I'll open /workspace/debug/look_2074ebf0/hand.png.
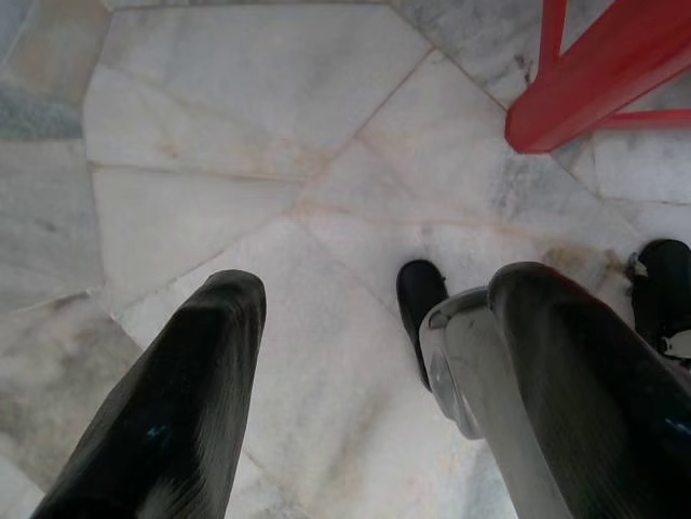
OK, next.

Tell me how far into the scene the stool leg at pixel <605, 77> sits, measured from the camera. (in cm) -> 40.9 centimetres
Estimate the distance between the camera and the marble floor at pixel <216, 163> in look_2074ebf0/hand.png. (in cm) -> 66.0 centimetres
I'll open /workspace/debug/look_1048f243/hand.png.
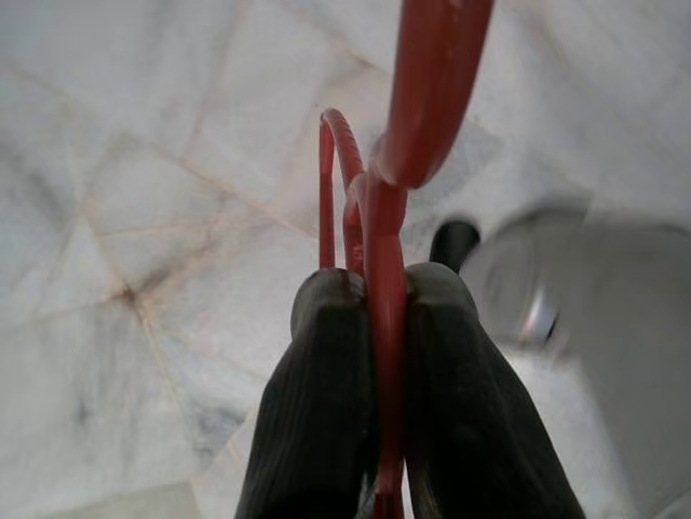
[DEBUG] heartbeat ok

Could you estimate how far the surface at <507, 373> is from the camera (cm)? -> 6.4 centimetres
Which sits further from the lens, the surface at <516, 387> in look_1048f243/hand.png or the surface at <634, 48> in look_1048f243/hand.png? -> the surface at <634, 48> in look_1048f243/hand.png
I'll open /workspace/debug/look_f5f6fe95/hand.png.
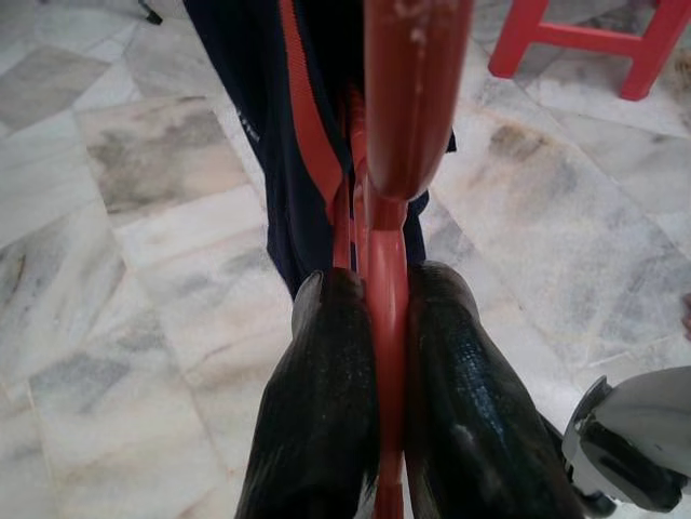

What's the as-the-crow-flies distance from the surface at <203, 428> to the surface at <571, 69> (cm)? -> 114.4 centimetres
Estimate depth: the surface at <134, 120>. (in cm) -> 108.8 centimetres
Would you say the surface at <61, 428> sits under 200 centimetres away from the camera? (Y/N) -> Y
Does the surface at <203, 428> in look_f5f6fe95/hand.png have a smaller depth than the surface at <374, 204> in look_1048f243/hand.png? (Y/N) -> N
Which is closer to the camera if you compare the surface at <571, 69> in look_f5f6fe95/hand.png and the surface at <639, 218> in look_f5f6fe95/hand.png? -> the surface at <639, 218> in look_f5f6fe95/hand.png
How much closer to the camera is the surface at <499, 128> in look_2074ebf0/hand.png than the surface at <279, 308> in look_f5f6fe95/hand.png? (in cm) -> 23.6 centimetres
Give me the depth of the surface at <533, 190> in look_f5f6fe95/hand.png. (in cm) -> 93.8 centimetres
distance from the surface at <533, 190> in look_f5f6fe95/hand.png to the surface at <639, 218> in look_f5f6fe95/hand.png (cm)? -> 21.2 centimetres
